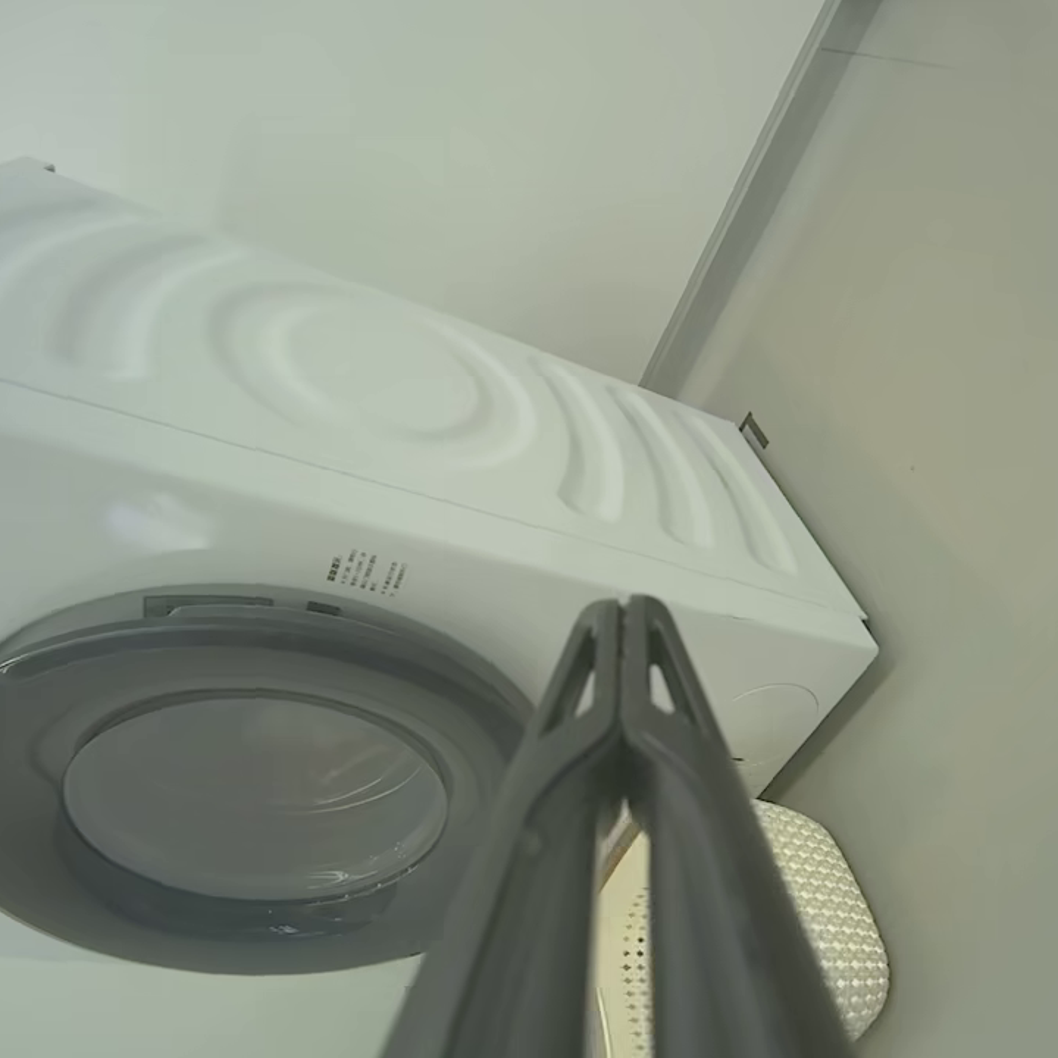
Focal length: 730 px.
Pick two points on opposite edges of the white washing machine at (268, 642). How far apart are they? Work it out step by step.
Actual span ~ 63.0 cm
Opposite edges: (241, 972), (300, 266)
Span in the image = sqrt((300 - 241)**2 + (972 - 266)**2) = 708 px
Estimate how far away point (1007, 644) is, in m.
0.542
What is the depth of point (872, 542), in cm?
70.7
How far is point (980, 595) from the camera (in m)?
0.577
